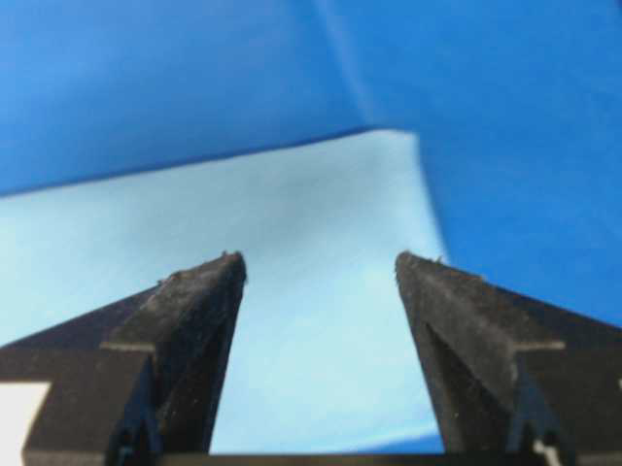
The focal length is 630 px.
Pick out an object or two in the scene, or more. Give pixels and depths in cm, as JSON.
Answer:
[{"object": "towel", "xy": [322, 194], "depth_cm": 30.5}]

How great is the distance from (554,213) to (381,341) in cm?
11.2

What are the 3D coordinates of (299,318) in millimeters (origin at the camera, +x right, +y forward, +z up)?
(-3, 287, -35)

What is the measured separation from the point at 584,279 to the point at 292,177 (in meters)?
0.151

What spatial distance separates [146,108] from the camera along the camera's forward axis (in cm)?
31.5

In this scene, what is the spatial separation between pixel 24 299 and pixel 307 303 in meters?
0.124

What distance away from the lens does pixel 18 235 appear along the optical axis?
0.281 metres

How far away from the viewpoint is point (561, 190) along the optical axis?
12.61 inches

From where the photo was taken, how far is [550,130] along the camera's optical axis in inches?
12.96

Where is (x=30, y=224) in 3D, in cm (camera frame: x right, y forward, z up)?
(-12.4, 28.3, 0.8)

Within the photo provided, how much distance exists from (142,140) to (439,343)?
21.9 centimetres

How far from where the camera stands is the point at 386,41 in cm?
33.5

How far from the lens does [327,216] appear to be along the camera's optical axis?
11.89 inches

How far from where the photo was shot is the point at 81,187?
292mm

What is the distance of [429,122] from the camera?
0.324 metres
